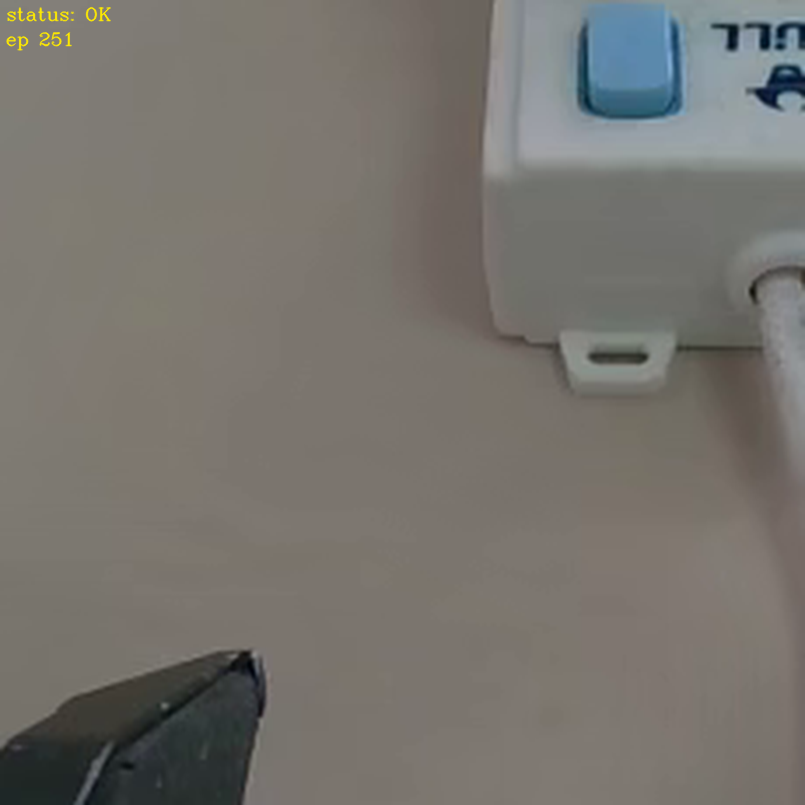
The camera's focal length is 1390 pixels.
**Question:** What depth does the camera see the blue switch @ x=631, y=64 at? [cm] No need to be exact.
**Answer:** Looking through the camera, the blue switch @ x=631, y=64 is about 17cm away.

